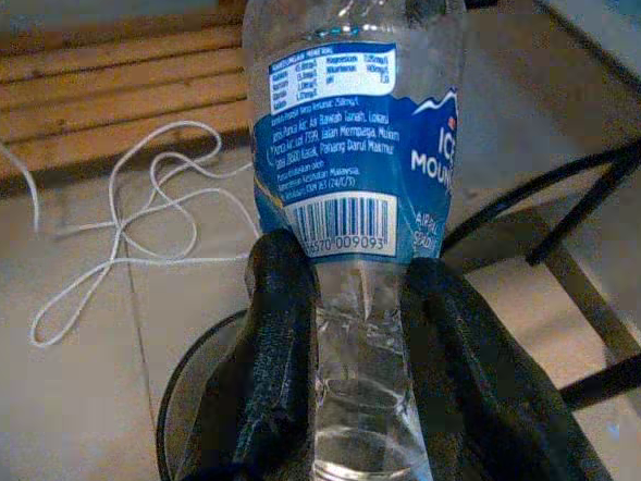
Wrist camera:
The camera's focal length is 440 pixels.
Tell me the distance between the camera and pixel x=8, y=72. Roughly is fine.
88 centimeters
Tell me the distance between the camera and pixel x=556, y=306. Roughly is fine.
79 centimeters
depth from camera for pixel x=217, y=73
Roughly is fine.
89 centimeters
please estimate depth for pixel x=325, y=198
Roughly is fine.
9 centimeters
Which object lies further away from the lens, pixel x=391, y=465 or pixel x=73, y=57?
pixel x=73, y=57
Estimate the distance between the camera and pixel x=413, y=190. Roughly is fine.
9 centimeters
